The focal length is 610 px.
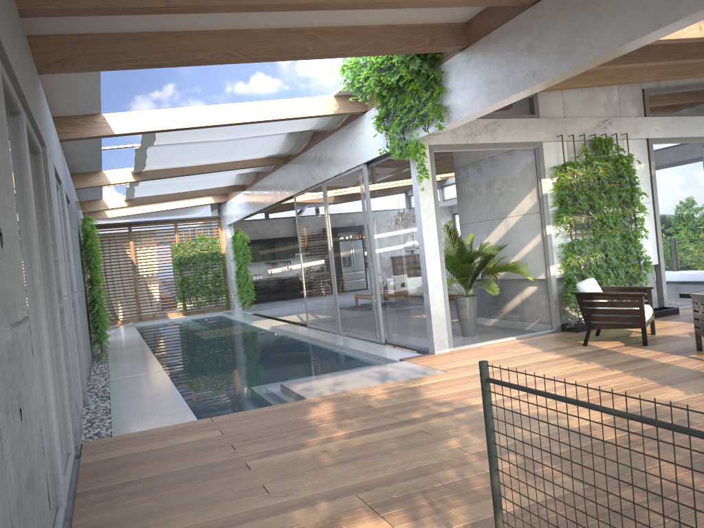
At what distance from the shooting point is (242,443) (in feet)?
15.3

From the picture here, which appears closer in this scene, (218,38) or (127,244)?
(218,38)

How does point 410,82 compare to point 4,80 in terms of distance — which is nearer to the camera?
point 4,80

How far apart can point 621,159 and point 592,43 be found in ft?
14.7

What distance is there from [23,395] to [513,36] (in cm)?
513

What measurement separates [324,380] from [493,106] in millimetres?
3434

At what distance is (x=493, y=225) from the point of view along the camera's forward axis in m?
8.17

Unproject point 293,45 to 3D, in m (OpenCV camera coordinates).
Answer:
(-0.54, -2.05, 5.71)

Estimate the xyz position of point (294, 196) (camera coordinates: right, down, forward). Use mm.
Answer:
(-1177, -1375, 12503)

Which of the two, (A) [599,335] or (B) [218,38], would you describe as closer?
(B) [218,38]

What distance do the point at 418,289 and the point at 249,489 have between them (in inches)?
189

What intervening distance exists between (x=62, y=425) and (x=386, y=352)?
4.71 metres

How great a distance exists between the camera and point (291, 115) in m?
8.43

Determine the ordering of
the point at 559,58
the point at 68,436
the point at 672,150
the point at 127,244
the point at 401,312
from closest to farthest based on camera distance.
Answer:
the point at 68,436 < the point at 559,58 < the point at 401,312 < the point at 672,150 < the point at 127,244

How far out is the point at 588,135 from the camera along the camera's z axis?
28.7 ft

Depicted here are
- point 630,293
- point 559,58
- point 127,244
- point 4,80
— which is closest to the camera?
point 4,80

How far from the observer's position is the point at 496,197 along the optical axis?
323 inches

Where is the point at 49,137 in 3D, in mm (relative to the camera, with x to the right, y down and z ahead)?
(-2660, -1108, 5356)

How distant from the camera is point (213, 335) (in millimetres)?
13473

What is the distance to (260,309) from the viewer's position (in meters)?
18.8

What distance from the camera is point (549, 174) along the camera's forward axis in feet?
27.9

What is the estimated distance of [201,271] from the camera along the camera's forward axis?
64.7 feet

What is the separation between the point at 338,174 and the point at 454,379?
4.90 metres
